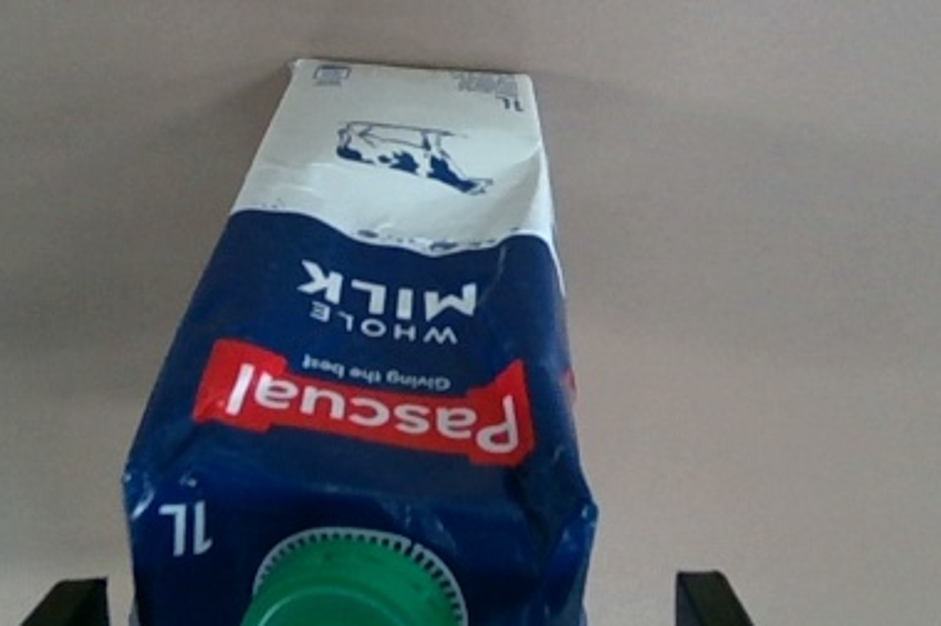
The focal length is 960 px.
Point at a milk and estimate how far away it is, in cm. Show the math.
Position in the image: (377, 387)
Opposite edges: (132, 445), (578, 445)
Size in pixels = 578 - 132 = 446 px
Real size ≈ 6.7 cm
Depth = focal length * real size / size in pixels = 960 * 6.7 / 446 = 14.4 cm
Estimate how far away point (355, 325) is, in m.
0.172
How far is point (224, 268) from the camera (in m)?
0.184
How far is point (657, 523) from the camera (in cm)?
38.5
